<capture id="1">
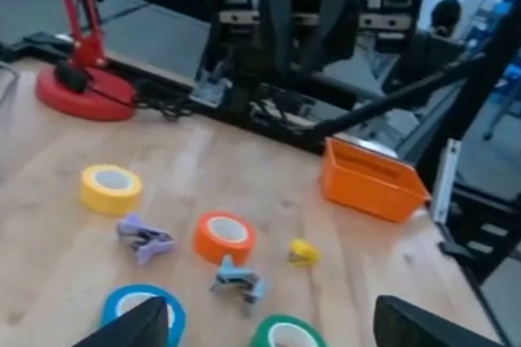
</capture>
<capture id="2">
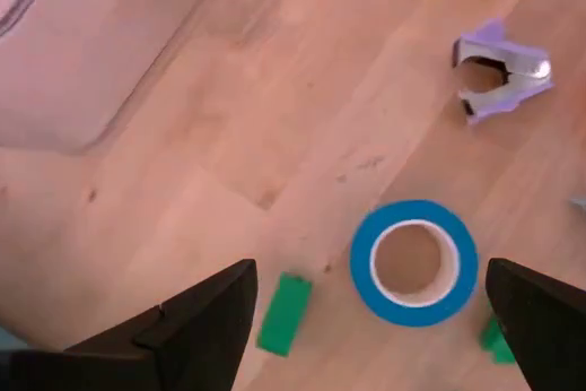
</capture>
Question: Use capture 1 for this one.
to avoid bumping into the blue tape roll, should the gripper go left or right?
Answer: right

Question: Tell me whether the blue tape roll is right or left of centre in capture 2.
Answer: right

